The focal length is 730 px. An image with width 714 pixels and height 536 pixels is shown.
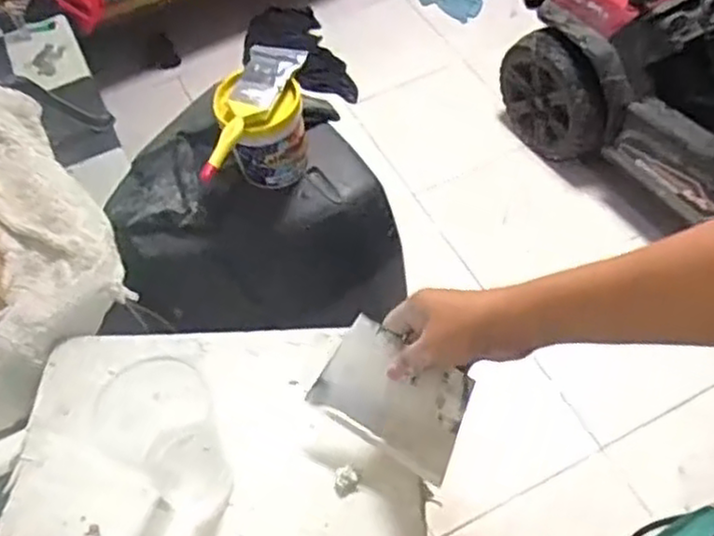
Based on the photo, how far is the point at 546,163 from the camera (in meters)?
2.070

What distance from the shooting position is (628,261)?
523 millimetres

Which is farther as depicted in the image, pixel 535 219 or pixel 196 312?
pixel 535 219

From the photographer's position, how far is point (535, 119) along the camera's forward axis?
201.9 centimetres

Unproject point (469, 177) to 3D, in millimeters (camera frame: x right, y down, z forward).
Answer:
(307, -247, 2002)

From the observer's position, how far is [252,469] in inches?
26.48

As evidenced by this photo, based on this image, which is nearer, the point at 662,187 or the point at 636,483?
the point at 636,483

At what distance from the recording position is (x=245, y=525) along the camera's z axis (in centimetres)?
64.7

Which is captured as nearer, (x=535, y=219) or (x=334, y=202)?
(x=334, y=202)

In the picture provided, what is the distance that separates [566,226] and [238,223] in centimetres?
123.3

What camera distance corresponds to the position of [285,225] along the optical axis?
105.3 centimetres

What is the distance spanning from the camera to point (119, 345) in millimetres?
769

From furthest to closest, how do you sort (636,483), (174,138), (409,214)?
(409,214)
(636,483)
(174,138)

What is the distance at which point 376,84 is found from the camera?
2.321 metres

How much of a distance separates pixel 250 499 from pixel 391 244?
514 mm

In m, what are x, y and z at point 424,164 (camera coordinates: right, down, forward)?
(0.190, -0.292, 2.067)

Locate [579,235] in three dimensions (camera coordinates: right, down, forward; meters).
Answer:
(0.614, -0.089, 2.017)

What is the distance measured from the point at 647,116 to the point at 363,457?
1.321 meters

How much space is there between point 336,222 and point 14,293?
0.451 m

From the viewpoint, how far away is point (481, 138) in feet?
6.930

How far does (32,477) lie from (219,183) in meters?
0.483

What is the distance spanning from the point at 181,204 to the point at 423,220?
977 mm

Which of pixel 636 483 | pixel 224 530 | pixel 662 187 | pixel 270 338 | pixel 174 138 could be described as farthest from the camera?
pixel 662 187
